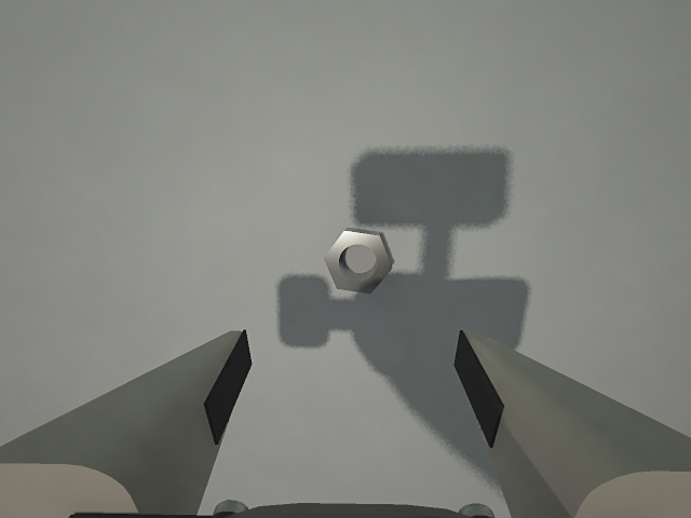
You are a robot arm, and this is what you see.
Q1. How far is the nut at (x=352, y=277) from me, looking through this camera?
A1. Roughly 16.4 centimeters.

Q2. What is the direct line distance between the point at (x=314, y=157) and the nut at (x=352, y=277)?
A2. They're about 7.0 centimeters apart.

Q3. How distant is the point at (x=652, y=86) from the point at (x=328, y=62)?
A3. 15.8 centimeters or so.

Q4. How far is the point at (x=652, y=86) from me, looking through this camera?
A4. I'd say 14.3 centimeters.

Q5. Find the distance between the point at (x=130, y=71) and the camera.
A5. It's about 16.3 centimeters away.

Q6. I need to know: is the point at (x=328, y=62) nearer the camera than the point at (x=307, y=375) is? (Y/N)
A6. Y

Q7. How far into the scene is the point at (x=10, y=235), counting from the camera?
A7. The depth is 19.2 centimeters.

Q8. Find the distance between the point at (x=73, y=227) and the camera.
A8. Somewhere near 18.6 centimeters.

